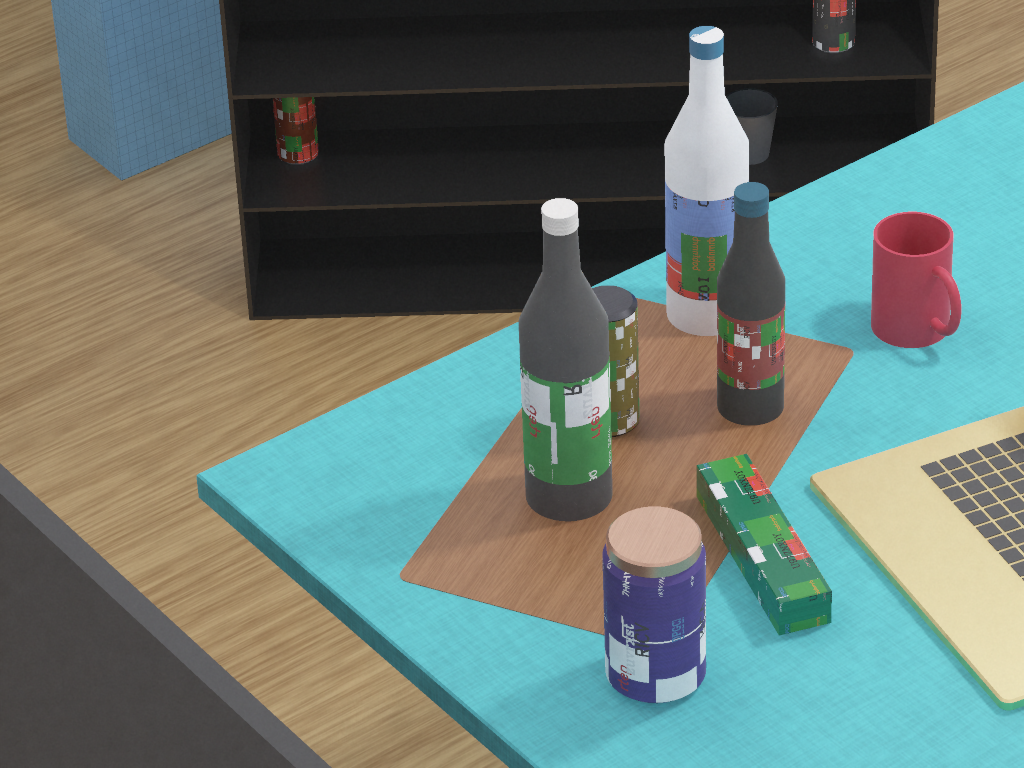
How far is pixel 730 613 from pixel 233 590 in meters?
1.33

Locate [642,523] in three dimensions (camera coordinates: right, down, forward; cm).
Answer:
(10.4, 11.2, 297.4)

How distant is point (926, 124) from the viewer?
4637mm

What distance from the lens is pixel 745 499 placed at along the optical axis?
3.17 m

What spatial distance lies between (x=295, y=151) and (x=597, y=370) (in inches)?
65.32

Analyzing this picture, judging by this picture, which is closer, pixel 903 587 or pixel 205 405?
pixel 903 587

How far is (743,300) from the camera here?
127.28 inches

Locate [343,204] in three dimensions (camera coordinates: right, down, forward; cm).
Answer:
(-21.2, -22.6, 467.0)

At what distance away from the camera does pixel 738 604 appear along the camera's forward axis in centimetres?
311.9

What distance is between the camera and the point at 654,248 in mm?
4863

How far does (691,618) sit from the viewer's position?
2.98 meters

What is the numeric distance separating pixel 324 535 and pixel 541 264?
1.67m

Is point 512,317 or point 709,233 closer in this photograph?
point 709,233

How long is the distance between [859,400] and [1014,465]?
6.74 inches

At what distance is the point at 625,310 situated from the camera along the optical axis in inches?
127.23

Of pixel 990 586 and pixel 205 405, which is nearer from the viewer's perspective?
pixel 990 586

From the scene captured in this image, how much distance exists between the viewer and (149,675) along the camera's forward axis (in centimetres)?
282.0
